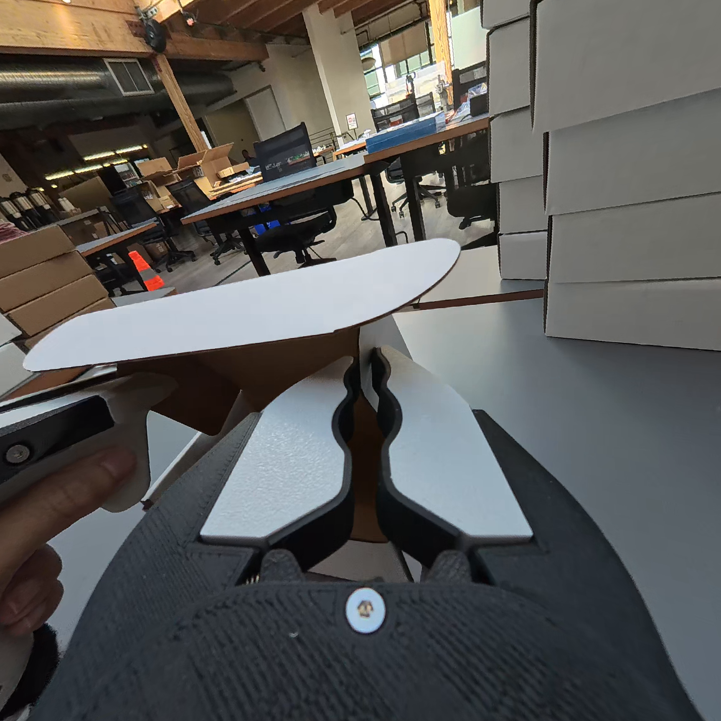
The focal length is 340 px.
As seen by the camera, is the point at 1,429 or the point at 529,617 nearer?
the point at 529,617

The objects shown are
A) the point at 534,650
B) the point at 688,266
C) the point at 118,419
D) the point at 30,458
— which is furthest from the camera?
the point at 688,266

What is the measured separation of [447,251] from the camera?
0.112 m

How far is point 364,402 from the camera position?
19.8 cm

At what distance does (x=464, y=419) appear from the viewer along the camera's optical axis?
0.091 meters

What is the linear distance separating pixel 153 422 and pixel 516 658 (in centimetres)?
41.0

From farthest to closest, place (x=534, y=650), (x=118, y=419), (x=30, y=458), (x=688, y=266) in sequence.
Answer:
1. (x=688, y=266)
2. (x=118, y=419)
3. (x=30, y=458)
4. (x=534, y=650)

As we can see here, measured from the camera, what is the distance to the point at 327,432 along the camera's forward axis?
0.087 meters

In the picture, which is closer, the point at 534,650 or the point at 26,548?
the point at 534,650

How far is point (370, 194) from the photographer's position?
4.629 m

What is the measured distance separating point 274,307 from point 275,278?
2.2cm

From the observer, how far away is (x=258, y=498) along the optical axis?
0.070 metres

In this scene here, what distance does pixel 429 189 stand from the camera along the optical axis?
3.930 m

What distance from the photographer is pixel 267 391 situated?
25.0 cm

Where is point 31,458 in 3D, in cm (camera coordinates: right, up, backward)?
(-11.1, -3.3, -11.4)

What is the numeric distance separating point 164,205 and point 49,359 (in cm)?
582.2

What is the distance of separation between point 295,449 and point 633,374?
26.0 centimetres

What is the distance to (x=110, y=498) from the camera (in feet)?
0.504

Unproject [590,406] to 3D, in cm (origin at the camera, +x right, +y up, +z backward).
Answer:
(15.6, -3.1, -22.3)

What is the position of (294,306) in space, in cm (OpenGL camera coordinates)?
(-2.2, 1.8, -11.4)

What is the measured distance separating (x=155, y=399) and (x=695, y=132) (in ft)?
1.009

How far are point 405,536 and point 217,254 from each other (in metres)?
5.187

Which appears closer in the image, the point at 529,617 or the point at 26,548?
the point at 529,617
